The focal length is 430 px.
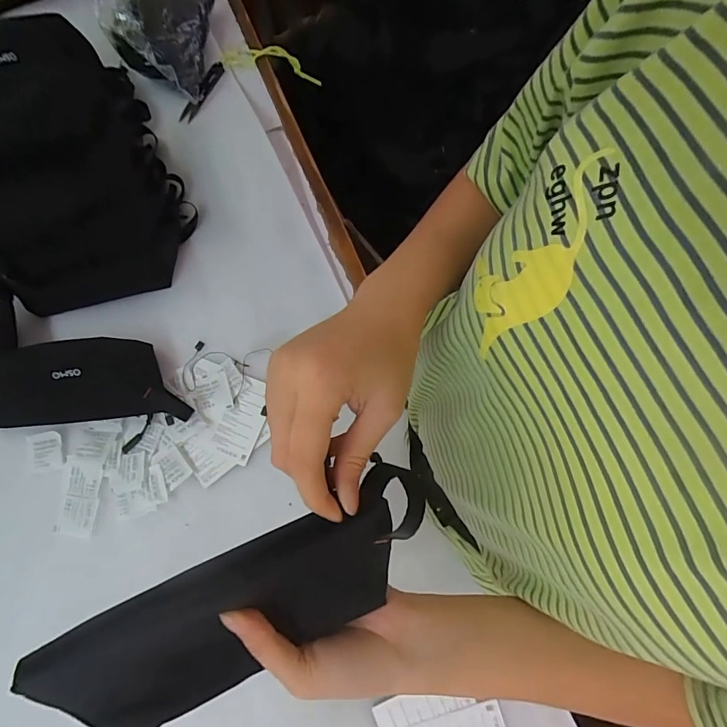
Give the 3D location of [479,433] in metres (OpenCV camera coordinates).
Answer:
(0.073, 0.045, 0.282)

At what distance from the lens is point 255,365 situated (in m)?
0.47

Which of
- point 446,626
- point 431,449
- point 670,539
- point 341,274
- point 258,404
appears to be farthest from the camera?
point 341,274

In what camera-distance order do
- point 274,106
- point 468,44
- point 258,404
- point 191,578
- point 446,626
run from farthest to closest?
point 468,44
point 274,106
point 258,404
point 446,626
point 191,578

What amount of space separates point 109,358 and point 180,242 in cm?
15.6

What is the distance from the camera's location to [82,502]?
1.386 feet

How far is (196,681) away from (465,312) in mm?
253

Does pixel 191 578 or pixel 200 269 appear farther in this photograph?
pixel 200 269

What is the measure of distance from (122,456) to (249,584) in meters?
0.28

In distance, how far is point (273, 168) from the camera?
0.54 m

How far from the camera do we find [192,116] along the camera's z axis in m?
0.54

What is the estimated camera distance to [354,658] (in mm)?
238

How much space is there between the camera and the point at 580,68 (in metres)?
0.21

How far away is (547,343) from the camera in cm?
21.6

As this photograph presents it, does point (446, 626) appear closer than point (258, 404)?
Yes

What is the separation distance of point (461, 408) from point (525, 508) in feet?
0.24

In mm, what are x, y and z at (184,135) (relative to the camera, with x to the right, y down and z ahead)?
(-223, -282, 529)

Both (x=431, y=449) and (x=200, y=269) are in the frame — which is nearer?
(x=431, y=449)

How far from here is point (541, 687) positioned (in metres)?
0.28

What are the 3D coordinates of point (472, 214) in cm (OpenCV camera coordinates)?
(7.5, -10.4, 31.2)

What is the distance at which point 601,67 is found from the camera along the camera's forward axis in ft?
0.68

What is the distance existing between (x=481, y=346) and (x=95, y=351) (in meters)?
0.39

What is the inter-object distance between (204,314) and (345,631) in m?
0.36
